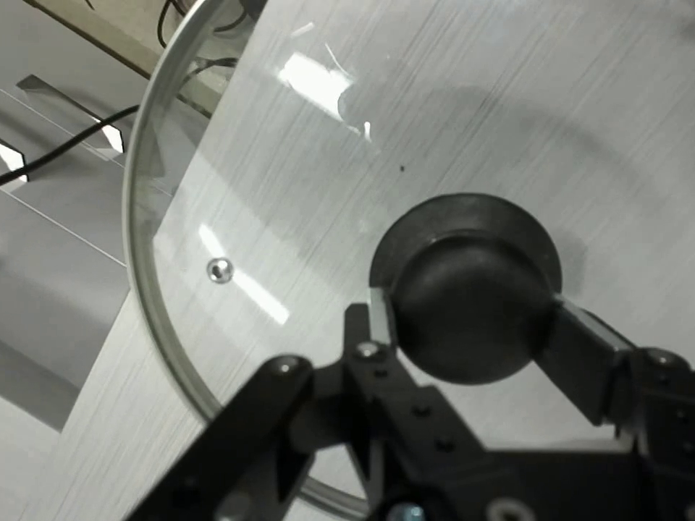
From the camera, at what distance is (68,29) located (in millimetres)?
1202

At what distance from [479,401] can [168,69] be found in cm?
23.1

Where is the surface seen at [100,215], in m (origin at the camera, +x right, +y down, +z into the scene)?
(-0.311, -0.056, 0.685)

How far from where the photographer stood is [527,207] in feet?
0.838

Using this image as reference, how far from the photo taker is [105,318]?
0.537 metres

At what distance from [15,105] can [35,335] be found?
48.7 centimetres

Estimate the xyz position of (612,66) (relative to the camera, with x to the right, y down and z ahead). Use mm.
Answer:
(115, -84, 226)

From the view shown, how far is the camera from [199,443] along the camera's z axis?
95 mm

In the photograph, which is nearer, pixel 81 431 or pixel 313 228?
pixel 313 228

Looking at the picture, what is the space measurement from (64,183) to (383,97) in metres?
0.588

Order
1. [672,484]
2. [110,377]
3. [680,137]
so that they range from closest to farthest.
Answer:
1. [672,484]
2. [680,137]
3. [110,377]

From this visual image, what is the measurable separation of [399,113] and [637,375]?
177 millimetres

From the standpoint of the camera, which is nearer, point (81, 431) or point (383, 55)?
point (383, 55)

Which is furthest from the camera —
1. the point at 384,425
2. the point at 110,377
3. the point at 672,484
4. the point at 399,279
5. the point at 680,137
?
the point at 110,377

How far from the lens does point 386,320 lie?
14.1 centimetres

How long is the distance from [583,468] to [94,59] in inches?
50.23

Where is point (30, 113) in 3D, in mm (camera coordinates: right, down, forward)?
(-474, -221, 814)

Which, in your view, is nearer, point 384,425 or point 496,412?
point 384,425

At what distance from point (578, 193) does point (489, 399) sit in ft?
0.415

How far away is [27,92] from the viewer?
86.2cm

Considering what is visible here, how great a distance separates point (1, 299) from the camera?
0.501 metres

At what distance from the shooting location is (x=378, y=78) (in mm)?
254

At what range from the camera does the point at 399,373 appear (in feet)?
0.381
